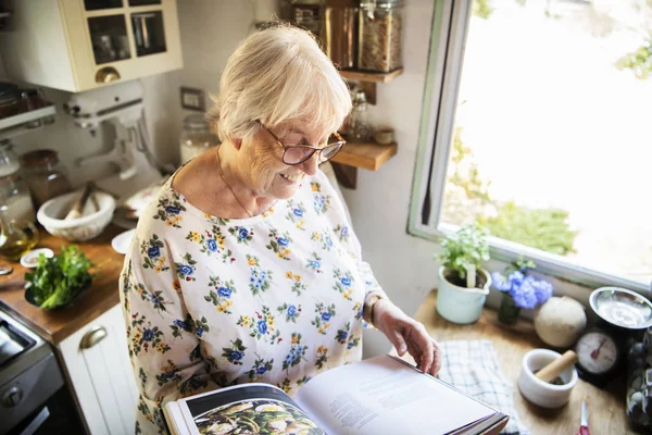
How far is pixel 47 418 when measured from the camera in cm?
116

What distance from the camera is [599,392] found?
1.11 m

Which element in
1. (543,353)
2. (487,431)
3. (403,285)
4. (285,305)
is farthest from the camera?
(403,285)

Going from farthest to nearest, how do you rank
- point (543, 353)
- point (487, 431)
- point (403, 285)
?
point (403, 285) → point (543, 353) → point (487, 431)

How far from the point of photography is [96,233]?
57.5 inches

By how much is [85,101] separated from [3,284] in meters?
0.60

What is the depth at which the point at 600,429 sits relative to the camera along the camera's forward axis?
3.33ft

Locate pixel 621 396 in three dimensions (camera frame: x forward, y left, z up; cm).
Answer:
(110, -71, -43)

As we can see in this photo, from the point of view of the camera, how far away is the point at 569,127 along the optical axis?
124cm

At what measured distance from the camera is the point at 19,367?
1.06 meters

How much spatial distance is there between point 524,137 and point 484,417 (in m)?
0.86

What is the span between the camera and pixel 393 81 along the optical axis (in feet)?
4.41

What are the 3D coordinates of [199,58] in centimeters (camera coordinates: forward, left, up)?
(176, 49, 62)

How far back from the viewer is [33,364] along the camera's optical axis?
109cm

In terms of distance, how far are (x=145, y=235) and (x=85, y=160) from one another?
1082 mm

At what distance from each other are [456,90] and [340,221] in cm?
54

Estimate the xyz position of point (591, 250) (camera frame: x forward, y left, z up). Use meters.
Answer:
(1.31, -0.77, -0.10)

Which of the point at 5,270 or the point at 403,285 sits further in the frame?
the point at 403,285

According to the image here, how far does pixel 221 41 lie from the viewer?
1.67 meters

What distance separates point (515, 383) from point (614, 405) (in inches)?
8.7

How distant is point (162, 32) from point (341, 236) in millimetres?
978

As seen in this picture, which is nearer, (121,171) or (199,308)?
(199,308)

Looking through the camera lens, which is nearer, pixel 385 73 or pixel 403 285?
pixel 385 73
